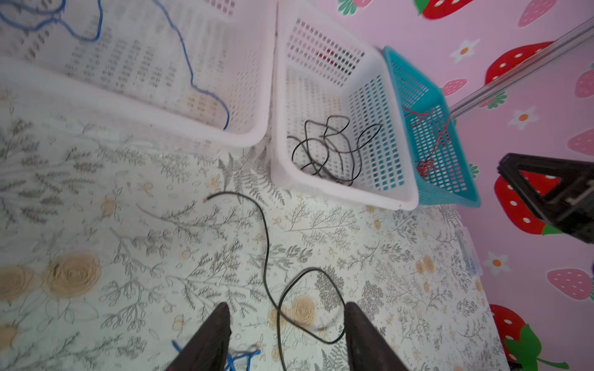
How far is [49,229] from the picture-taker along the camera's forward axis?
198mm

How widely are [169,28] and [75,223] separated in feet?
0.974

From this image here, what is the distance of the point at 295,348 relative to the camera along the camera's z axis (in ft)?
0.907

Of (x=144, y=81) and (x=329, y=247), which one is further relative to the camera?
(x=329, y=247)

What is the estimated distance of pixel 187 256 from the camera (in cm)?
24.8

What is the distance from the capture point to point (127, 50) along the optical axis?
283 mm

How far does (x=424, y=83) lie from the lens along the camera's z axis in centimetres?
58.0

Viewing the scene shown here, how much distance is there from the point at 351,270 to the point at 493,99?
750mm

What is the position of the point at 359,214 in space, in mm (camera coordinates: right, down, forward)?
(142, 38, 418)

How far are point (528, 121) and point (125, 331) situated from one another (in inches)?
38.66

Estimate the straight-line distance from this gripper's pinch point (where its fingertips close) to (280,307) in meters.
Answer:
0.210

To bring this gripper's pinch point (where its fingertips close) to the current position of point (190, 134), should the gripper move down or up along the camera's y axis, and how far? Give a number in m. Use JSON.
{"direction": "up", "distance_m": 0.103}

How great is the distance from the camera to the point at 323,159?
40.7cm

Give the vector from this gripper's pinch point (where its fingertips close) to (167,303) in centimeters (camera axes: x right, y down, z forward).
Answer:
(-13.0, 5.9, 13.1)

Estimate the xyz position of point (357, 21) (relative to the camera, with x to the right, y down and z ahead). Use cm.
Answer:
(16.1, -38.0, 48.7)

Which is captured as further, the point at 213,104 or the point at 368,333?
the point at 213,104

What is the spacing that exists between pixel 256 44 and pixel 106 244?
301 mm

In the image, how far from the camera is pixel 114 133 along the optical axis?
0.251 meters

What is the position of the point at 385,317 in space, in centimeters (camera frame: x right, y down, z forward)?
(17.3, 20.4, 37.0)

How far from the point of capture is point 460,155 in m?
0.526

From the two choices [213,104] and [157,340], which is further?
[213,104]

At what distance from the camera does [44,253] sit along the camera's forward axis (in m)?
0.192

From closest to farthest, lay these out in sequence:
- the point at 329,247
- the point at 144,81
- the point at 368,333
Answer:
the point at 368,333, the point at 144,81, the point at 329,247

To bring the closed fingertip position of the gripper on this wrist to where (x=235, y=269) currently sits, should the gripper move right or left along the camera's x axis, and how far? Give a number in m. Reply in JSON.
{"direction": "left", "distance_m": 0.068}

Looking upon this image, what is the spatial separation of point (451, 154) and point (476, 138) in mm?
264

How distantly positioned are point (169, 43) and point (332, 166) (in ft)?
1.088

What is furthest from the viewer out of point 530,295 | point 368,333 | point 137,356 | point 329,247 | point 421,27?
point 530,295
